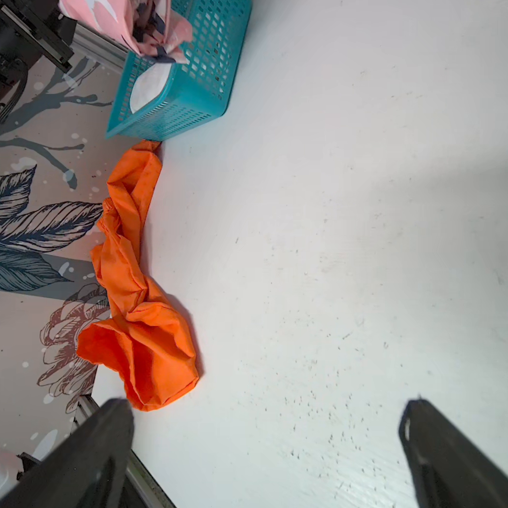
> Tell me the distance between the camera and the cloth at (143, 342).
Around 17.8 in.
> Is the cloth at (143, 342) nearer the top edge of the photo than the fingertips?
Yes.
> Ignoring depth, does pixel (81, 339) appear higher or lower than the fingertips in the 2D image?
Higher.
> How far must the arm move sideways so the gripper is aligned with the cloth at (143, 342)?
Left 6.7 in.
